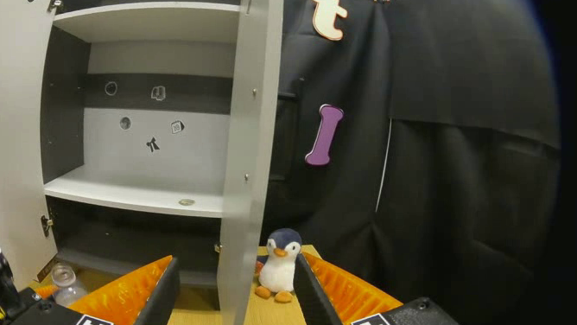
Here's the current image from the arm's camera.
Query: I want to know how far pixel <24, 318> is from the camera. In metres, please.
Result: Approx. 0.046 m
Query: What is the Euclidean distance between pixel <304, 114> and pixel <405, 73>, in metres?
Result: Approx. 0.563 m
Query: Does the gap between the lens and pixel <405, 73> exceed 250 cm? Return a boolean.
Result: False
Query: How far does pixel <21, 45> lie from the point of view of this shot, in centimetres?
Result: Approx. 30.6 cm
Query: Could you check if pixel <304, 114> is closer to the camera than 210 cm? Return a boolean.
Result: True
